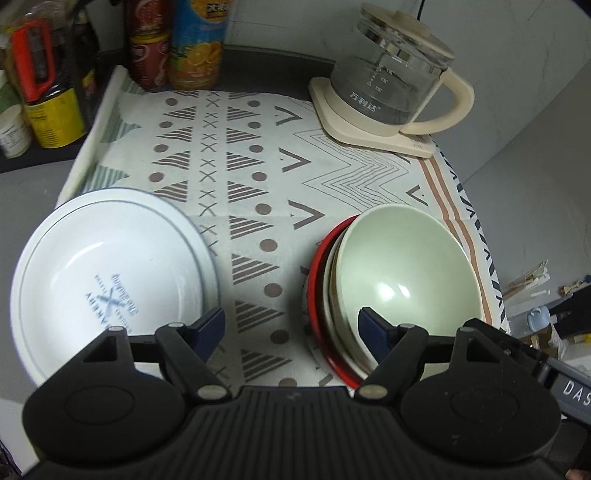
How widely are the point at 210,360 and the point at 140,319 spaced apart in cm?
7.3

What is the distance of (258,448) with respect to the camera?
1.69 inches

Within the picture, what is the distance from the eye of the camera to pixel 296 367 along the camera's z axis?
248 mm

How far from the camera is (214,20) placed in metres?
0.26

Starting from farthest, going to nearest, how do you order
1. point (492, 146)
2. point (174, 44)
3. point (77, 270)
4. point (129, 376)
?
1. point (492, 146)
2. point (174, 44)
3. point (77, 270)
4. point (129, 376)

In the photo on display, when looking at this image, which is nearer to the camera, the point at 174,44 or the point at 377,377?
the point at 377,377

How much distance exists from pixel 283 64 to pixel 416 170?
0.30 meters

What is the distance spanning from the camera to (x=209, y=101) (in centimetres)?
36.0

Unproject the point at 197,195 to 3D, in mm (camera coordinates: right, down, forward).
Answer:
(-105, -58, 293)

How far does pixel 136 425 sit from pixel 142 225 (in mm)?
215

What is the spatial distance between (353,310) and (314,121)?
0.30 metres

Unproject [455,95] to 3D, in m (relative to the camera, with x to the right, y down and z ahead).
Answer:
(0.250, -0.232, 0.318)

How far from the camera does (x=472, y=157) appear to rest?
2.709 feet

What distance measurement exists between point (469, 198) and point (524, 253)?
0.35 meters

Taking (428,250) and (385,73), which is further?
(385,73)

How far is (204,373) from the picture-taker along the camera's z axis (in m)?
0.07

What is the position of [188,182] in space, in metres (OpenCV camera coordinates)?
(-0.119, -0.075, 0.296)

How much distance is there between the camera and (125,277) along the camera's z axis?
21.6 cm

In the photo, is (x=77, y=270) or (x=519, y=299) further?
(x=519, y=299)

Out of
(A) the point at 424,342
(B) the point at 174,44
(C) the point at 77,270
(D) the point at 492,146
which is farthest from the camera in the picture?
(D) the point at 492,146

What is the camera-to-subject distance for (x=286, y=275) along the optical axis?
284 millimetres

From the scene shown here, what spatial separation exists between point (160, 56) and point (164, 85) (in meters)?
0.06

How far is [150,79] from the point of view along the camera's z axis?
332mm
